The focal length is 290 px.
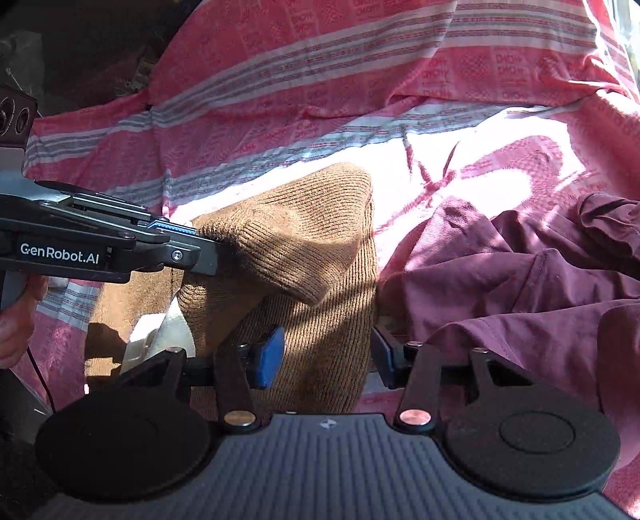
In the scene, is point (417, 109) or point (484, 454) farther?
point (417, 109)

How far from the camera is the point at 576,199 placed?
191mm

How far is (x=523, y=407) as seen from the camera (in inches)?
1.99

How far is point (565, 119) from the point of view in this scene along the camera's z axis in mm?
237

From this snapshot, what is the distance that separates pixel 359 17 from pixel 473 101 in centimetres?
20.5

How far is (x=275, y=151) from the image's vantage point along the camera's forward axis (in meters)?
0.40

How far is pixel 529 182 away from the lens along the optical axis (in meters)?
0.22

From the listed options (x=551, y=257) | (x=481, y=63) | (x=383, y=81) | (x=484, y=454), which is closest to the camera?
(x=484, y=454)

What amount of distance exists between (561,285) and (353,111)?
0.34 m

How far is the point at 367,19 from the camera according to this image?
0.32m

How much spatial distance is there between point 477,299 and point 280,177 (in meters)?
0.27

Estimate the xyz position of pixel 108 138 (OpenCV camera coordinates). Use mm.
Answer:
(-579, -325, 588)

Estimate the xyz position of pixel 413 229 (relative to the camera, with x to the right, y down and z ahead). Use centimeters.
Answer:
(7.2, -2.7, 24.5)

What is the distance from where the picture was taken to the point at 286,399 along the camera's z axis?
0.19 metres

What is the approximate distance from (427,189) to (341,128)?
0.16 metres

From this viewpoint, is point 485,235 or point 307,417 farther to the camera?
point 485,235

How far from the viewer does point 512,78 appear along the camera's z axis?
0.27m

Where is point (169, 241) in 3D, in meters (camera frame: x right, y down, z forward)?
(-0.069, -0.009, 0.117)

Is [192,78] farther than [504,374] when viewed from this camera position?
Yes

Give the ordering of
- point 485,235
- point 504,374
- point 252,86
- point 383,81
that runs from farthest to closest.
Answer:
1. point 252,86
2. point 383,81
3. point 485,235
4. point 504,374

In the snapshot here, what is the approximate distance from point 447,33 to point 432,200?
254 millimetres

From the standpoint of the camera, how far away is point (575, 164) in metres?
0.21

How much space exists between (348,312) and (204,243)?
11.2 cm
